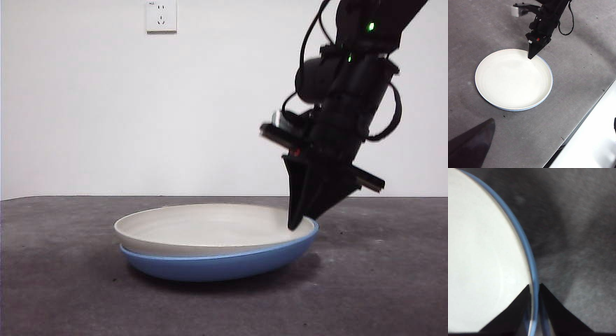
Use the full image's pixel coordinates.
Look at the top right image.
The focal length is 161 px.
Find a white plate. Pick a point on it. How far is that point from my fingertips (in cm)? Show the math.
Where the fingertips would meet: pixel (556, 121), depth ≈ 12.3 cm
White plate: pixel (511, 79), depth ≈ 47.3 cm
Forward = object depth - fingertip depth = 47.3 - 12.3 = 35.0 cm
Right of the fingertips ≈ -12.8 cm
Down from the fingertips ≈ -4.0 cm
Distance = sqrt(forward^2 + right^2 + down^2) = sqrt(35.0^2 + (-12.8)^2 + (-4.0)^2) = 37.5 cm
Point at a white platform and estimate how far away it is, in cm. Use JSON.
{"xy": [606, 132], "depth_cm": 45.0}
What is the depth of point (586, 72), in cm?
56.1
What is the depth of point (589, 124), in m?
0.453
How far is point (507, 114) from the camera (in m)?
0.416
